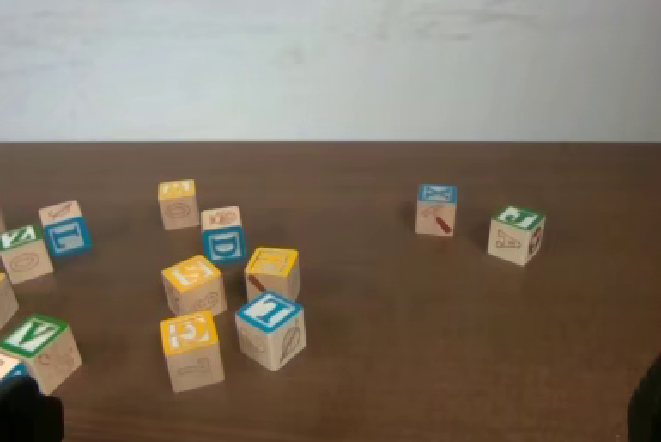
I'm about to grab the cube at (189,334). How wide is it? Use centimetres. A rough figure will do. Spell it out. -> three centimetres
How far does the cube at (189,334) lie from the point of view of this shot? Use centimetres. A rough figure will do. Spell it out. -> thirty-two centimetres
